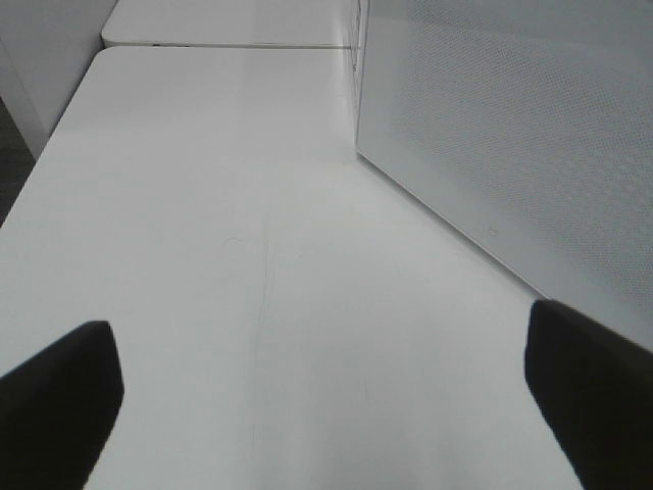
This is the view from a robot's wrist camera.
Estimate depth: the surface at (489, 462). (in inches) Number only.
13.7
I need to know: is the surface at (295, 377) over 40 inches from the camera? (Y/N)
N
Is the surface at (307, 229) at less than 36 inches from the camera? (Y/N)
Y
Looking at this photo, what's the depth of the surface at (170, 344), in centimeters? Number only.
40.3
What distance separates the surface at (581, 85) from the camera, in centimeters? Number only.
31.6
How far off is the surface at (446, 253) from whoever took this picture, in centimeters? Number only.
47.1
